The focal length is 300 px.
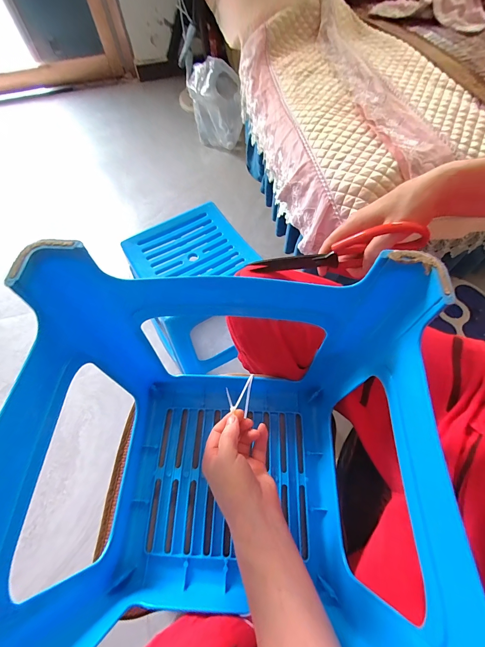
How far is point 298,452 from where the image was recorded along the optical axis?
17.53 inches

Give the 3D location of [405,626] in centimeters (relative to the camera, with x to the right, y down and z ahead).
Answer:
(12.8, 23.9, 23.3)

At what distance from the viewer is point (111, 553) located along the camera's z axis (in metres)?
0.35

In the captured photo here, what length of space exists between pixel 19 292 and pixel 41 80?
2329mm

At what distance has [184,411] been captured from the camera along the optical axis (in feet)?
1.55

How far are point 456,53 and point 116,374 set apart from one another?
122.3 cm

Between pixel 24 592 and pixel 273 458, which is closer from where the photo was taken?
pixel 273 458

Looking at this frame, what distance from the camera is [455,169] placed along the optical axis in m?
0.31

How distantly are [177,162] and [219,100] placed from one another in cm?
33.7

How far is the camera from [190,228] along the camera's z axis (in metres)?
0.73

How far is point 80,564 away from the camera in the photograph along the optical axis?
2.110 feet

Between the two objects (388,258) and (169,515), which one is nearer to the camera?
(388,258)

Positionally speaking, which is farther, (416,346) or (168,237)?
(168,237)

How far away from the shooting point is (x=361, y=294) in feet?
0.89

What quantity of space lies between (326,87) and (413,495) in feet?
3.00

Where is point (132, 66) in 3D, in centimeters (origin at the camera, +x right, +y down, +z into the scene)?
(-65.7, -153.1, 175.8)

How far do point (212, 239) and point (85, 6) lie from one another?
1.81 meters

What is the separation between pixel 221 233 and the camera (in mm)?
709

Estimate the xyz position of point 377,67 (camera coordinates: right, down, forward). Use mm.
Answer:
(351, -664, 767)

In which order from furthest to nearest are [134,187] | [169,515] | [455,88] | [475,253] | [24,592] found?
[134,187] → [475,253] → [455,88] → [24,592] → [169,515]

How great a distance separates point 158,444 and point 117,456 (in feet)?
0.23

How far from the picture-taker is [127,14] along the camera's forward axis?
159.1 cm

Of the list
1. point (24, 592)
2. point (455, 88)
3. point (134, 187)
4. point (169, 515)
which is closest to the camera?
point (169, 515)
